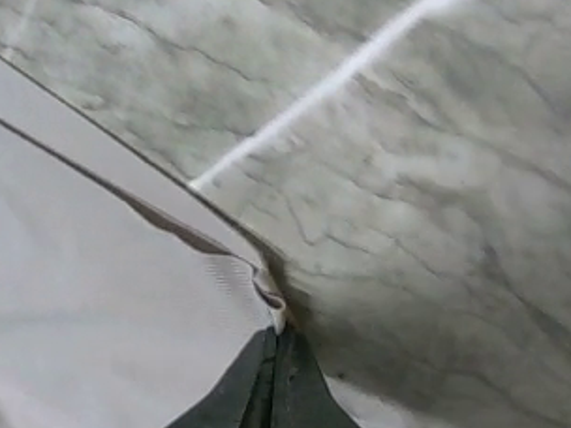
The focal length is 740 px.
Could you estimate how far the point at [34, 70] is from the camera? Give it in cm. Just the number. 14.0
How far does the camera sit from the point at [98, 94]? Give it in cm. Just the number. 13.6
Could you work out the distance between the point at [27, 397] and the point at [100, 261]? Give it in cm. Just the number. 8.5
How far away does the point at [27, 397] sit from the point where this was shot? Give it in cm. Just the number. 22.5
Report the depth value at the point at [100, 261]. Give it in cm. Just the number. 16.4
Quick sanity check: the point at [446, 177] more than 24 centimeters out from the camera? No.
